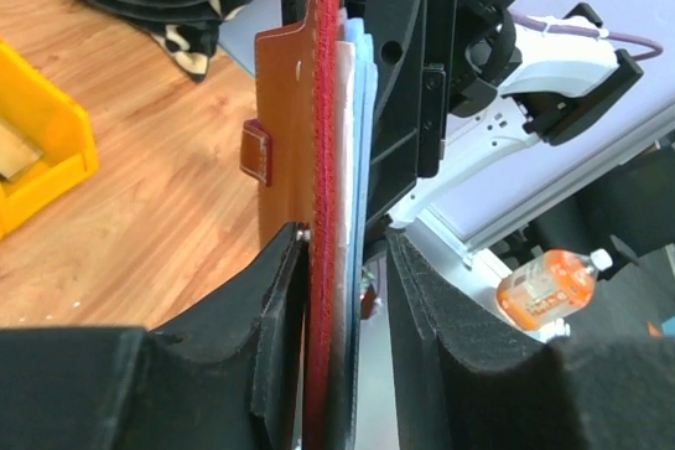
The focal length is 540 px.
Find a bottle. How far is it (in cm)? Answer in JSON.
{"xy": [550, 285], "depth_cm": 89.2}
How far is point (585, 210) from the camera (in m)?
2.701
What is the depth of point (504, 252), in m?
2.588
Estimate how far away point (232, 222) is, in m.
0.675
